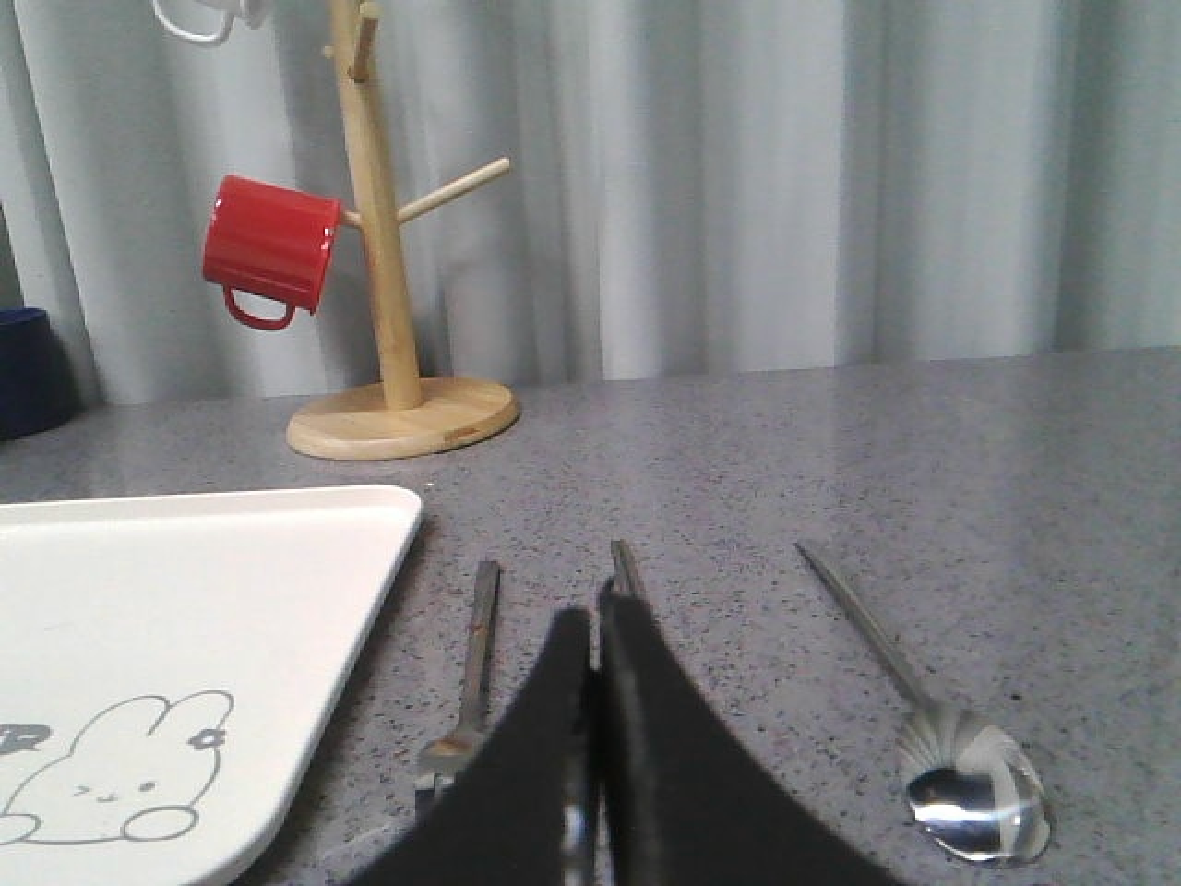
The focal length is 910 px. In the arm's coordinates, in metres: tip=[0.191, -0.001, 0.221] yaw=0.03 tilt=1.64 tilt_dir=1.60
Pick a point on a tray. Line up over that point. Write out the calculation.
Tray: pixel (181, 632)
Going straight down, the gripper lands: below the image
Gap right in the image ~ -0.175 m
Gap up in the image ~ 0.216 m
Image right, in the arm's axes = (cos(yaw), sin(yaw)) = (cos(0.03), sin(0.03)) = (1.000, 0.030)
Image up, in the arm's axes = (-sin(yaw), cos(yaw)) = (-0.030, 1.000)
Move = gap right * image right + gap up * image up = -0.175 * (1.000, 0.030) + 0.216 * (-0.030, 1.000) = (-0.181, 0.211) m
New position = tip + move = (0.191, -0.001) + (-0.181, 0.211) = (0.010, 0.210) m
Length of the move = sqrt((-0.181)**2 + 0.211**2) = 0.278 m
Lined up before moving (within 0.02 m)? 0.278 >= 0.02, so no
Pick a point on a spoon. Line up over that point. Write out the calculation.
Spoon: pixel (973, 789)
Going straight down, the gripper lands: below the image
Gap right in the image ~ 0.088 m
Gap up in the image ~ 0.103 m
Image right, in the arm's axes = (cos(yaw), sin(yaw)) = (cos(0.03), sin(0.03)) = (1.000, 0.030)
Image up, in the arm's axes = (-sin(yaw), cos(yaw)) = (-0.030, 1.000)
Move = gap right * image right + gap up * image up = 0.088 * (1.000, 0.030) + 0.103 * (-0.030, 1.000) = (0.085, 0.106) m
New position = tip + move = (0.191, -0.001) + (0.085, 0.106) = (0.276, 0.105) m
Length of the move = sqrt(0.085**2 + 0.106**2) = 0.136 m
Lined up before moving (within 0.02 m)? 0.136 >= 0.02, so no
